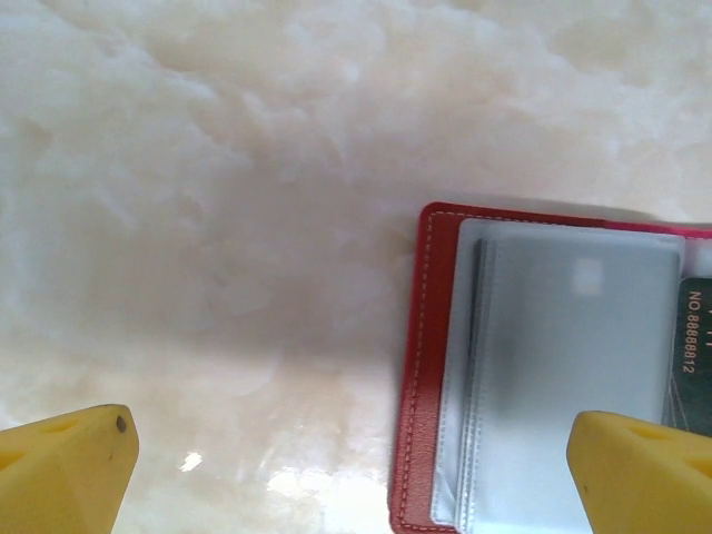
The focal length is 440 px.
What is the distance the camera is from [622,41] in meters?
0.138

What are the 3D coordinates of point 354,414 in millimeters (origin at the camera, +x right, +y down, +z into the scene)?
(2, 46, 140)

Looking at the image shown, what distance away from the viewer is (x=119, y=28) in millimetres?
139

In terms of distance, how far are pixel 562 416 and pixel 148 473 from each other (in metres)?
0.132

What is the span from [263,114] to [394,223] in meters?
0.054

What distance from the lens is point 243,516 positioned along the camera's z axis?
14.1 centimetres

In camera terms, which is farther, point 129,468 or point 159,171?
point 159,171

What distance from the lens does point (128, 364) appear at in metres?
0.141

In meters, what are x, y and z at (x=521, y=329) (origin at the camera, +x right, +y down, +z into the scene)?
(0.052, 0.018, 0.132)

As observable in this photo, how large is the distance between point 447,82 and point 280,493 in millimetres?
142

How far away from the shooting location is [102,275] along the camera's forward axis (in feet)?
0.460

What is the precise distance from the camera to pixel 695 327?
12.9 cm

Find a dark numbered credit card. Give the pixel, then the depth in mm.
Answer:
(695, 346), 129 mm

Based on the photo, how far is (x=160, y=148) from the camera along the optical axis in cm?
13.9

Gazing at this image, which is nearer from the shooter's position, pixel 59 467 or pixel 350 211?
pixel 59 467

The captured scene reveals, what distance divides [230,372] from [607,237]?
125 millimetres

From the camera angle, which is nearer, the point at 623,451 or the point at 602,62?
the point at 623,451

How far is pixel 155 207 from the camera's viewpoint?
0.140 m
